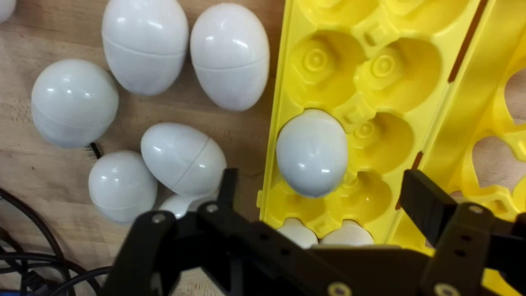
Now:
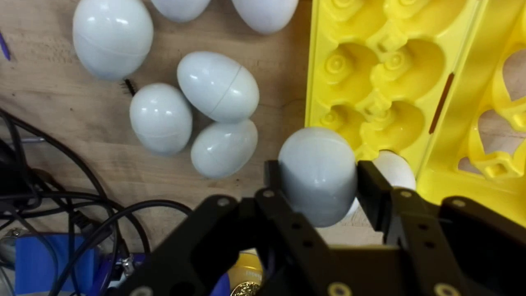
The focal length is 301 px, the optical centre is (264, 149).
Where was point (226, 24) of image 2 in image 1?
[197, 96]
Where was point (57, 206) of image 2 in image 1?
[9, 266]
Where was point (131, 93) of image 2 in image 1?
[96, 156]
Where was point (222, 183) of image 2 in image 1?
hidden
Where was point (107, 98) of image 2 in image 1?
[71, 159]
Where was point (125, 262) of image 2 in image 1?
out of view
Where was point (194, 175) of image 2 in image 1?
hidden
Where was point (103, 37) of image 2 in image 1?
[61, 110]
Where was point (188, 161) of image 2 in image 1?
hidden
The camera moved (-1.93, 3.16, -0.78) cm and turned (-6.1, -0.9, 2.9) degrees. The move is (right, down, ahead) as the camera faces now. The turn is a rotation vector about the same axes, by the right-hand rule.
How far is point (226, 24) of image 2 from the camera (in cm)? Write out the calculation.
Same point in image 1: (197, 96)
Lens distortion: small
Without the rotation = (197, 96) rotated by (6.1, 0.9, -2.9) degrees = (197, 66)
Shift in y = 66 - 24 = 42 px
Pixels from centre = 66 - 149 = -83 px
Depth = (focal length · move down - pixels from centre · move ahead) / shift = (301 · 3.16 - (-83) · (-0.78)) / 42 = (951.16 - 64.74) / 42 = 886.42 / 42 = 21.1 cm
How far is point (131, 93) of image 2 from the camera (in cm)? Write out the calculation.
Same point in image 1: (96, 156)
Lens distortion: small
Without the rotation = (96, 156) rotated by (6.1, 0.9, -2.9) degrees = (102, 132)
Shift in y = 132 - 93 = 39 px
Pixels from centre = 132 - 149 = -17 px
Depth = (focal length · move down - pixels from centre · move ahead) / shift = (301 · 3.16 - (-17) · (-0.78)) / 39 = (951.16 - 13.26) / 39 = 937.9 / 39 = 24.0 cm
